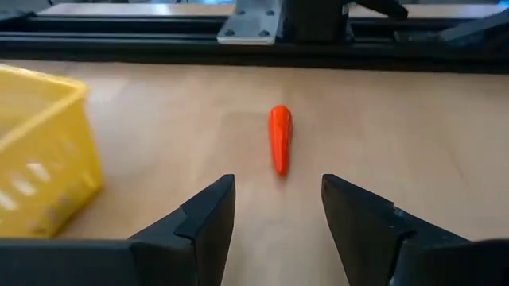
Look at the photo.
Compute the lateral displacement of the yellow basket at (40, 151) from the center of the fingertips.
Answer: Left by 3.9 in
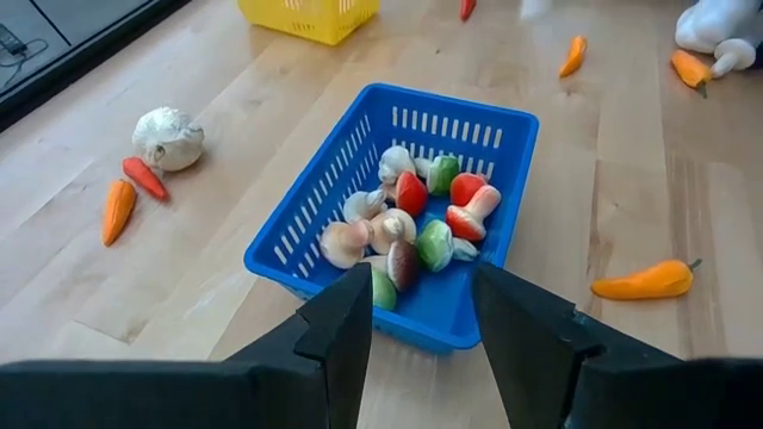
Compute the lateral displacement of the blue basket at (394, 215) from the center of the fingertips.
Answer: Left by 0.2 in
